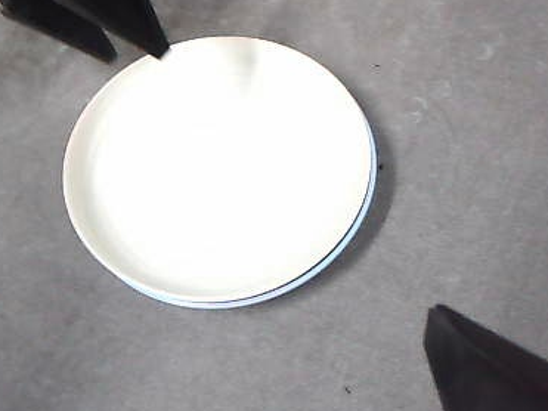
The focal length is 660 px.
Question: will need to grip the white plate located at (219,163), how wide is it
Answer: 0.198 m.

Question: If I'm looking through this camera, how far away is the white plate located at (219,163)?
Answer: 0.469 m.

